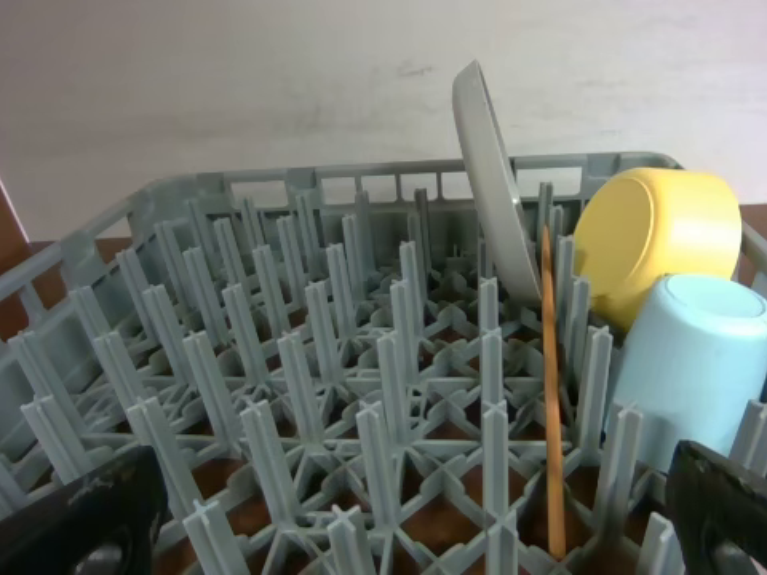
Is the plate seen at <486, 176> within a radius of 50 centimeters around the gripper fingertips? Answer in JSON. Answer: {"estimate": true}
